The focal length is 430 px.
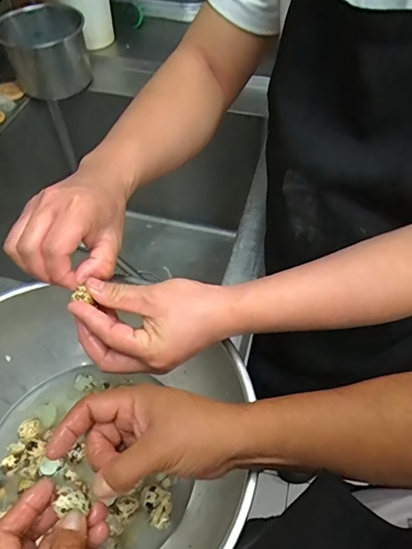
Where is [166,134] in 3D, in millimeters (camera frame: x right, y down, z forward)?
(-45, -160, 505)

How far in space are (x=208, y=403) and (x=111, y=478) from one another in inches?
3.39

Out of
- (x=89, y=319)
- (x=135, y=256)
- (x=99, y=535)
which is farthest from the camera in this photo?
(x=135, y=256)

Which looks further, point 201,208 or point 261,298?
point 201,208

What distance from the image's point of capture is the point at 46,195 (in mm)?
386

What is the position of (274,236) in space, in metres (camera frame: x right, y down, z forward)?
(0.093, -0.050, 0.582)

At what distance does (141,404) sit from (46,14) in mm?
877

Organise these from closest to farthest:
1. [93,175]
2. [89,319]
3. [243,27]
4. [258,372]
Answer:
[89,319]
[93,175]
[243,27]
[258,372]

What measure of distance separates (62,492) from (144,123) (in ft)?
1.228

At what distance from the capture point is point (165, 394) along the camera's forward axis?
32.1cm

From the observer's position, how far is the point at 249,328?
0.392 m

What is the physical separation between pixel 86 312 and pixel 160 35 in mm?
898

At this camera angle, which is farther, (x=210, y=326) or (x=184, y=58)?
(x=184, y=58)

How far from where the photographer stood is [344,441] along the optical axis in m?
0.326

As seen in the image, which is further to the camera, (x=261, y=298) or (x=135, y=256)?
(x=135, y=256)

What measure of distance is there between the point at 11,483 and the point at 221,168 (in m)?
0.796

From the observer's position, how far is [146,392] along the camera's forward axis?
326 millimetres

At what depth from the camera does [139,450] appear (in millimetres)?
297

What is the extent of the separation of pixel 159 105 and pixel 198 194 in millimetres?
624

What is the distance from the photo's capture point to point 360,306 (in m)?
0.375

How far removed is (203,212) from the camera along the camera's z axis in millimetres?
1157

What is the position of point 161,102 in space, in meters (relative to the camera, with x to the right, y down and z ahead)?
(-0.050, -0.196, 0.507)

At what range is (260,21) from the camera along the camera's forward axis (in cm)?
50.5
